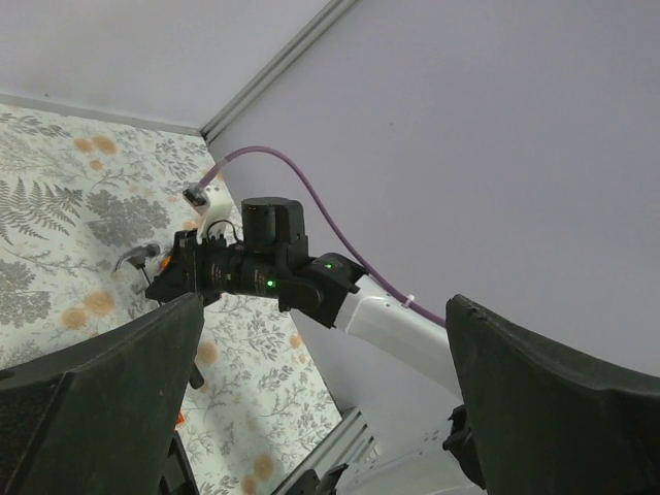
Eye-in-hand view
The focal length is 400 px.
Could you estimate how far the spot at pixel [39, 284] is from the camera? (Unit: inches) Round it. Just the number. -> 20
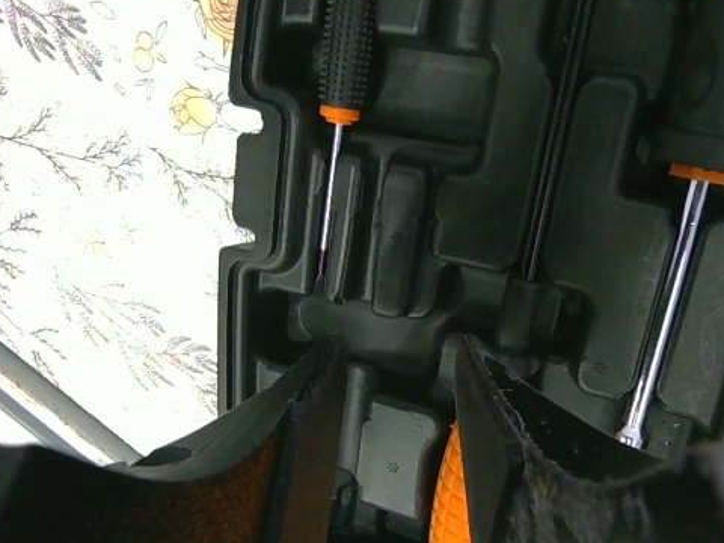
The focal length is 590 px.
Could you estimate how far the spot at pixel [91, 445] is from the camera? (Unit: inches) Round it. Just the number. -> 10
